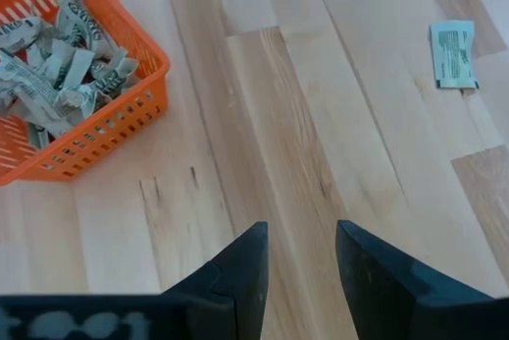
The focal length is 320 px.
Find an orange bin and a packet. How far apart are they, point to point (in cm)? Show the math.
Orange bin: at (5, 158), depth ~ 17.9 cm
Packet: at (452, 32), depth ~ 26.0 cm
Offset across the image ~ 31.9 cm
Depth offset = 26.0 - 17.9 = 8.1 cm
Straight-line distance = sqrt(offset across the image**2 + depth offset**2) = sqrt(31.9**2 + 8.1**2) = 32.9 cm
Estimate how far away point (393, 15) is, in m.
0.265
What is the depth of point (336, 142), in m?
0.233
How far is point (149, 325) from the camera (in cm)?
3.5
